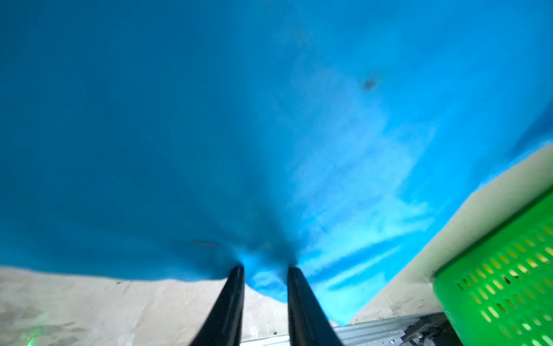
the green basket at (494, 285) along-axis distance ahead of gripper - 4.6 centimeters.
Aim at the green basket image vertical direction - Down.
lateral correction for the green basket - 19.6 centimeters to the right.
